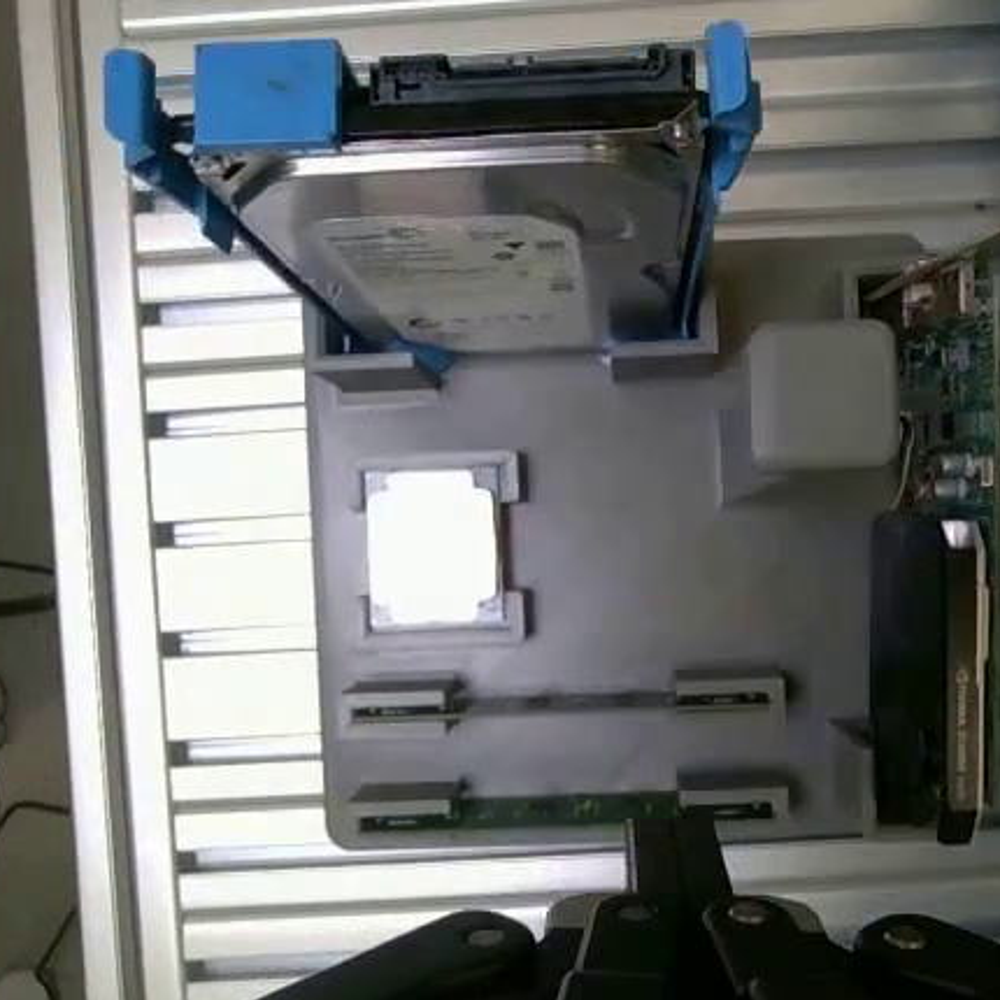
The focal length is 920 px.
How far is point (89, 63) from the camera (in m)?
0.33
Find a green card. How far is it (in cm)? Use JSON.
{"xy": [940, 584], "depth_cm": 24.4}
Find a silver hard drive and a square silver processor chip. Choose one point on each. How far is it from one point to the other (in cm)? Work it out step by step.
Silver hard drive: at (466, 233), depth ≈ 20.6 cm
Square silver processor chip: at (433, 552), depth ≈ 30.6 cm
Gap in the image plane ≈ 7.5 cm
Depth gap = 30.6 − 20.6 = 10.0 cm
Total distance = √(gap in the image plane² + depth gap²) = √(7.5² + 10.0²) = 12.5 cm
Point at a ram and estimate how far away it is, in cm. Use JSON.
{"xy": [559, 810], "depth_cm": 31.6}
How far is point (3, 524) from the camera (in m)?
1.16
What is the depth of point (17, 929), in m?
1.20
